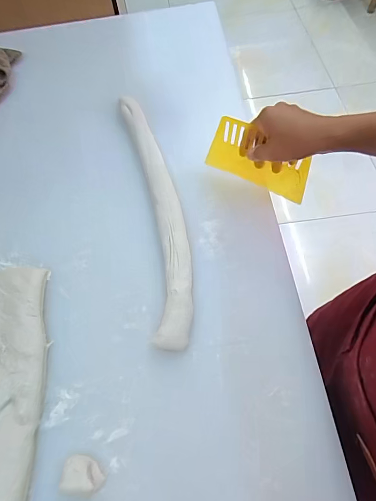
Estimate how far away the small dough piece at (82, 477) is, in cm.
35.0
